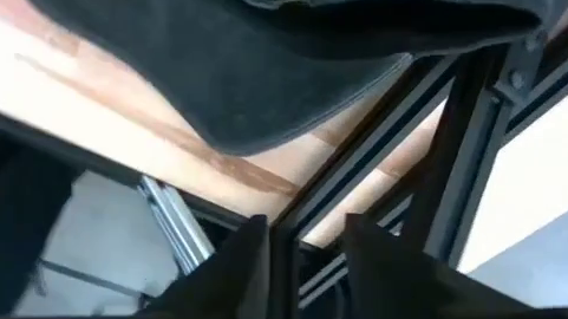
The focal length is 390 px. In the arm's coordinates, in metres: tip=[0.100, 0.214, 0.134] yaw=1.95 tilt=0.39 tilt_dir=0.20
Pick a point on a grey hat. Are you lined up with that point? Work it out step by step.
Grey hat: pixel (263, 39)
Going straight down, the gripper lands at: (315, 73)
Gap right in the picture ≈ -0.026 m
Gap up in the picture ≈ 0.007 m
Picture right, in the arm's axes = (cos(yaw), sin(yaw)) = (cos(1.95), sin(1.95)) = (-0.370, 0.929)
Picture up, in the arm's axes = (-sin(yaw), cos(yaw)) = (-0.929, -0.370)
Move = gap right × picture right + gap up × picture up = -0.026 × (-0.370, 0.929) + 0.007 × (-0.929, -0.370) = (0.003, -0.027) m
Target = tip + move = (0.100, 0.214) + (0.003, -0.027) = (0.103, 0.187) m
Distance to move = √(0.003² + (-0.027)²) = 0.027 m
Lined up (within 0.02 m)? 0.027 ≥ 0.02, so no
